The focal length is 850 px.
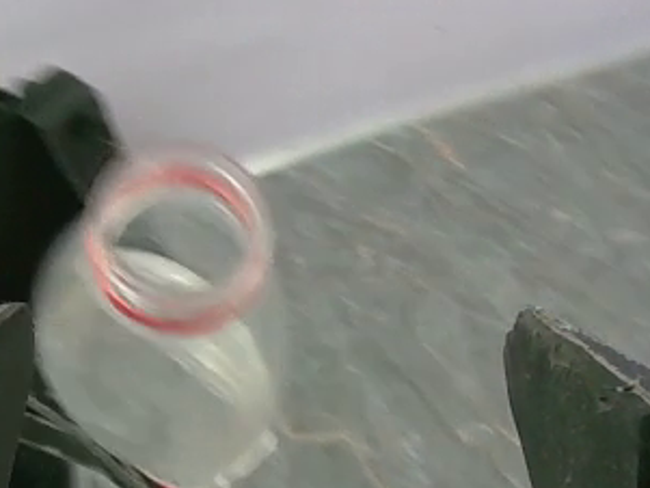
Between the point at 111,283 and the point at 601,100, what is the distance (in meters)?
0.66

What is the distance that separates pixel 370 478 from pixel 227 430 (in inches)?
13.21

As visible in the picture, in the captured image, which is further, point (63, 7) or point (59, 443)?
point (63, 7)

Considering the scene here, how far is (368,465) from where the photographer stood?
21.03 inches

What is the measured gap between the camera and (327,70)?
77.8cm

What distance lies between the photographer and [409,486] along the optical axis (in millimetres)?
520

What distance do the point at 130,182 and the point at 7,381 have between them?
0.04 metres

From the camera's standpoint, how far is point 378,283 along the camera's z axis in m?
0.63

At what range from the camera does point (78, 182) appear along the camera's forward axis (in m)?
0.25

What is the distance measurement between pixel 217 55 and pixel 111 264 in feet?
2.04

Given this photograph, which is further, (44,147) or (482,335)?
(482,335)

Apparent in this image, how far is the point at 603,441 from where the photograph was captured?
10.8 centimetres

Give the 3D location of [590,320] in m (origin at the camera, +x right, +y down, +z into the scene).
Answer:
(0.178, 0.051, 0.579)

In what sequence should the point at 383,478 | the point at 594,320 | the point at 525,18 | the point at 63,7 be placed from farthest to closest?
the point at 525,18, the point at 63,7, the point at 594,320, the point at 383,478

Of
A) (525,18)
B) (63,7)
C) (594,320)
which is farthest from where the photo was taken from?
(525,18)

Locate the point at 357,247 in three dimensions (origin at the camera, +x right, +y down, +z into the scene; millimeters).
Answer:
(25, 2, 662)

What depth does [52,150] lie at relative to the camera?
24.7 centimetres

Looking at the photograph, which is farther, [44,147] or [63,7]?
[63,7]

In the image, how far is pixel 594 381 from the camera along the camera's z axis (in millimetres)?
112

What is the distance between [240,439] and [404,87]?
0.64 m

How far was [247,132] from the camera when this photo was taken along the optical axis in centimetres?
80.4

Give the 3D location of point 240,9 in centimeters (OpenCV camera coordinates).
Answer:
(-7.2, -20.0, 71.4)

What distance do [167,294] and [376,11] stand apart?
2.102ft
